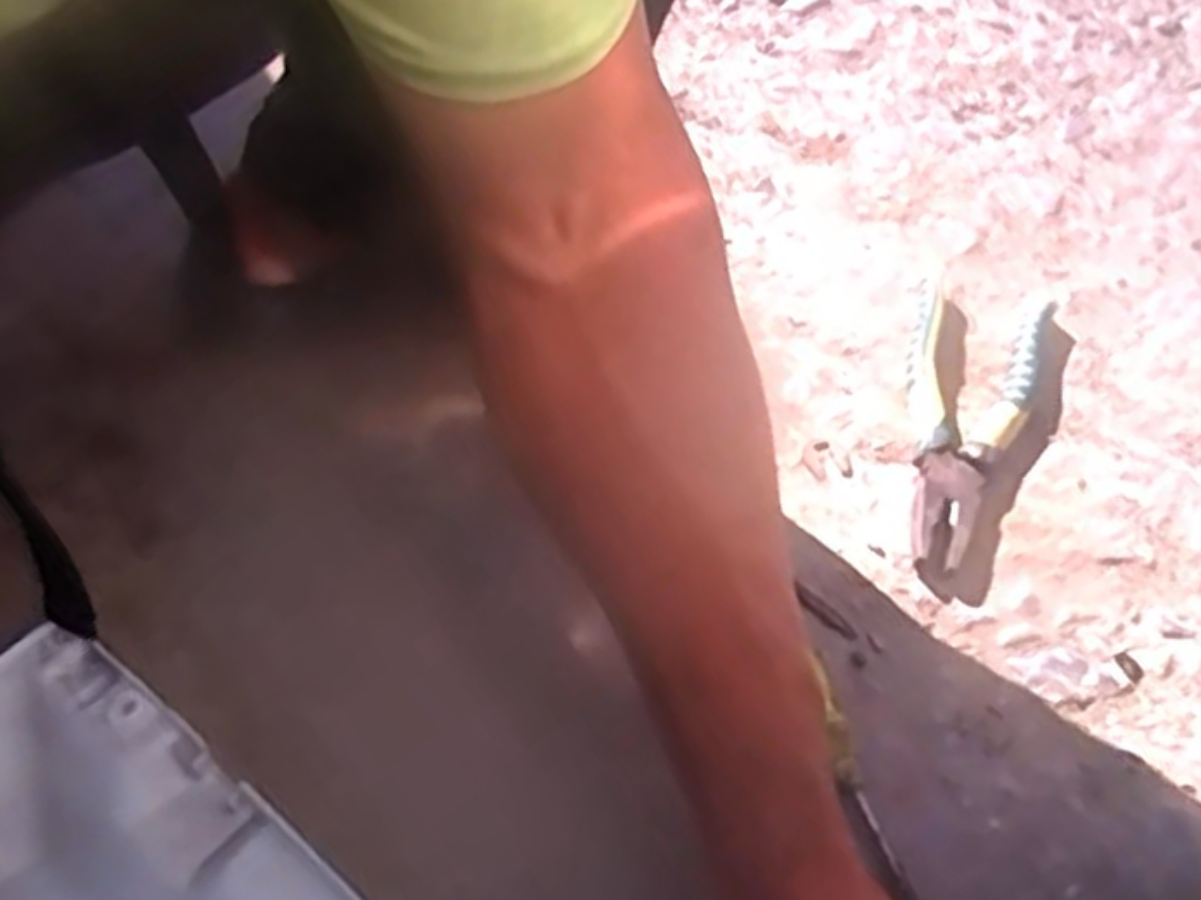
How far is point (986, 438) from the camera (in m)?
0.590
